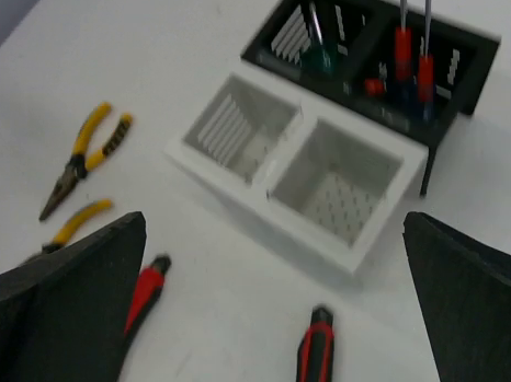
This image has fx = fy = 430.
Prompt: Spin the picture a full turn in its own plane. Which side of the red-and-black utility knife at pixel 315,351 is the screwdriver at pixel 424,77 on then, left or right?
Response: Right

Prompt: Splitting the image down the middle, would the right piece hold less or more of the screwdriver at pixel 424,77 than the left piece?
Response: More

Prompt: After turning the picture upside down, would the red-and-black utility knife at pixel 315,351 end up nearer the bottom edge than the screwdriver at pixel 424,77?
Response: No

